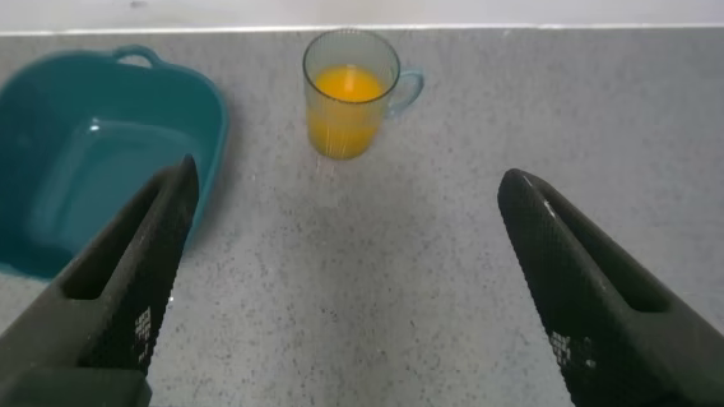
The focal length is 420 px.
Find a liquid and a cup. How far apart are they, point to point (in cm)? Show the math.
Liquid: at (343, 123), depth ≈ 37.3 cm
Cup: at (351, 64), depth ≈ 39.4 cm
Offset in the image plane ≈ 6.0 cm
Depth offset = 39.4 - 37.3 = 2.1 cm
Straight-line distance = √(offset in the image plane² + depth offset²) = √(6.0² + 2.1²) = 6.4 cm
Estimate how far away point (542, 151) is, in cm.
45.5
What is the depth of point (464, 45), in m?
0.518
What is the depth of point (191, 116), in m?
0.413
